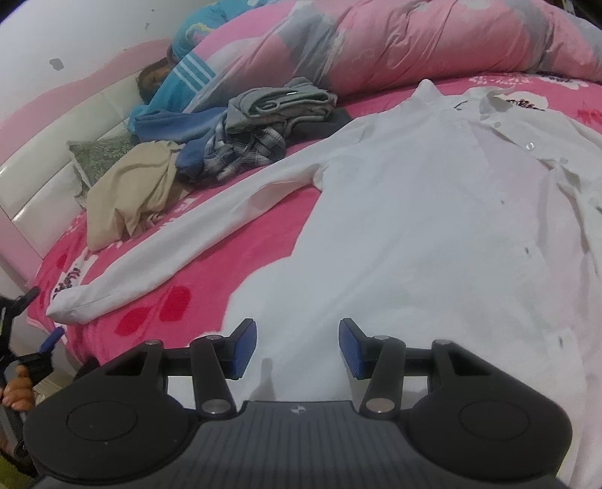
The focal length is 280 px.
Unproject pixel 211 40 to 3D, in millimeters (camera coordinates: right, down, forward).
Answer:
(-232, -574, 551)

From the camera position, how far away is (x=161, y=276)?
11.86 inches

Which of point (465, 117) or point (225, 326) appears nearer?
point (225, 326)

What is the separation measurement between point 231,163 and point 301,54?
306 millimetres

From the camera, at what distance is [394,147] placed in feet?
1.094

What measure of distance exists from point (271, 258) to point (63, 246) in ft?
2.503

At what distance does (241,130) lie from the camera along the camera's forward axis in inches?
18.57

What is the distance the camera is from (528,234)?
0.170 metres

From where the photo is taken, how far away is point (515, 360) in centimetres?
11.9

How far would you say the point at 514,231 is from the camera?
0.178 meters

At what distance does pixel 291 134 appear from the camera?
47.8cm

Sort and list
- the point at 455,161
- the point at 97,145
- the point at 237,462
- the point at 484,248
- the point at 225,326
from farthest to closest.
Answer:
the point at 97,145
the point at 455,161
the point at 225,326
the point at 484,248
the point at 237,462

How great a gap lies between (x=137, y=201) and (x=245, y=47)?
0.431 meters

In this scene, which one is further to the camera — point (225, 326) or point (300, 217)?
point (300, 217)

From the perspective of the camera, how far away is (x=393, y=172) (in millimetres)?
290

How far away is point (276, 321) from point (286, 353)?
0.032 metres

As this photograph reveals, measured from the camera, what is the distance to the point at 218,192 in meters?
0.451

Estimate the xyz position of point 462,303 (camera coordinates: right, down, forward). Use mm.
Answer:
(107, 29, 162)

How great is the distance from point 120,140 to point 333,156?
84.0cm

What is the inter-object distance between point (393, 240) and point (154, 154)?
0.501 m

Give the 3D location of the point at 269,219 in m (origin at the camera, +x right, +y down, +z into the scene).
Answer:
(-0.034, -0.045, 0.319)

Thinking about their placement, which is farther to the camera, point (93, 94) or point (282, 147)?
point (93, 94)

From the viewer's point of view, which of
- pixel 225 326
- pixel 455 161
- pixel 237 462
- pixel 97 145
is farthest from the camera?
pixel 97 145
